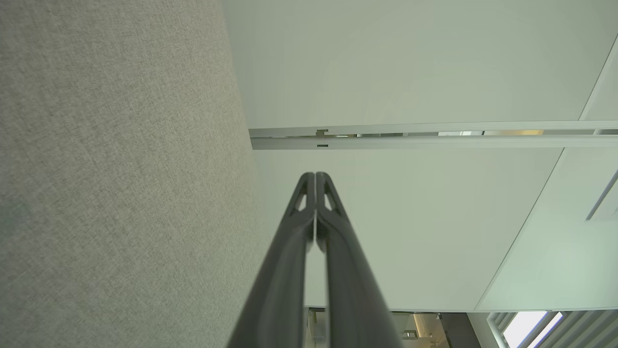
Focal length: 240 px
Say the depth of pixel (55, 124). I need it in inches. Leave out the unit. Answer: 4.9
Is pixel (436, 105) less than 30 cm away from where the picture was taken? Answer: No
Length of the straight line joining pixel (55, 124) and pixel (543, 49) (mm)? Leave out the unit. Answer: 943
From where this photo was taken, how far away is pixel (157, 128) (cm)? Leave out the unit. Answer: 20.1
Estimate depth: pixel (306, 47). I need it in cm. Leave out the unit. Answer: 60.3
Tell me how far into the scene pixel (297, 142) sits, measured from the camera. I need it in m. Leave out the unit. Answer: 0.762
